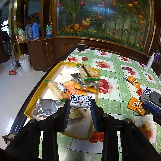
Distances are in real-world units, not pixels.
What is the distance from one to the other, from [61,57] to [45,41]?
99.7cm

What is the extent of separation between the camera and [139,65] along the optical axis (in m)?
0.533

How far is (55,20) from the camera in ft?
3.230

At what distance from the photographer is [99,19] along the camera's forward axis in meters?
0.919

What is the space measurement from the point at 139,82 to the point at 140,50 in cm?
120.1

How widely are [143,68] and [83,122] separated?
66.0 centimetres

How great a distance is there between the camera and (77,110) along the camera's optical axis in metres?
0.191

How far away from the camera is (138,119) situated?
0.647 ft

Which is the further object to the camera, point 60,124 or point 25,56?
point 25,56

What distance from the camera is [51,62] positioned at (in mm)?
1511

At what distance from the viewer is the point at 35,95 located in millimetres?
209

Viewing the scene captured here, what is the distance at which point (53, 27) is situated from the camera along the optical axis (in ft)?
3.479

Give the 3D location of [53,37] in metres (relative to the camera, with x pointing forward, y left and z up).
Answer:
(1.174, 0.483, 0.777)

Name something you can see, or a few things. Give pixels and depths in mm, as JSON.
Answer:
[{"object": "small blue-and-white wrapped candy", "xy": [80, 102], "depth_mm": 117}, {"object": "yellow tray", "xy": [31, 105], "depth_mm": 188}]

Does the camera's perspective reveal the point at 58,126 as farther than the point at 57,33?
No

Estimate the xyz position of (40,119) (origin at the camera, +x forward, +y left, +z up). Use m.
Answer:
(0.175, 0.114, -0.109)

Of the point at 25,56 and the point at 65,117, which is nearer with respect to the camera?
the point at 65,117

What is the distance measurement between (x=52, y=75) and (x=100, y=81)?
21.1cm
